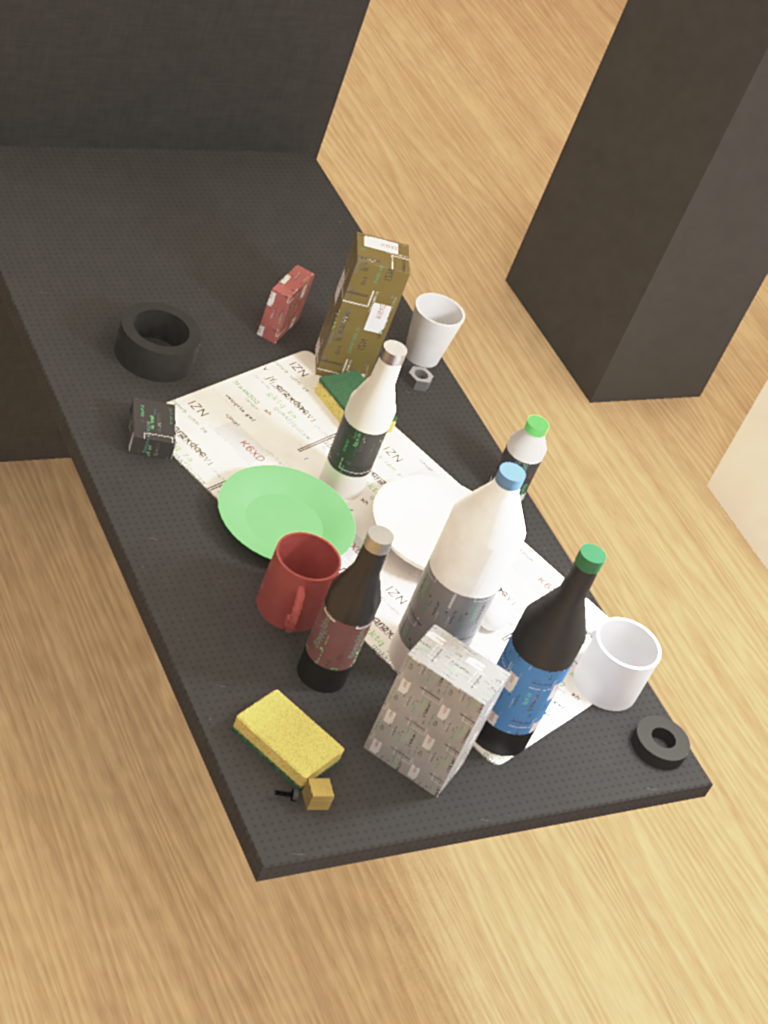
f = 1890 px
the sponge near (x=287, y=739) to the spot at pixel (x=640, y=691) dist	0.5 m.
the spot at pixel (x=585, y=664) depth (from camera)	2.3 m.
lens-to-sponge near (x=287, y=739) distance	2.1 m.
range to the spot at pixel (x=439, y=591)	2.1 m.
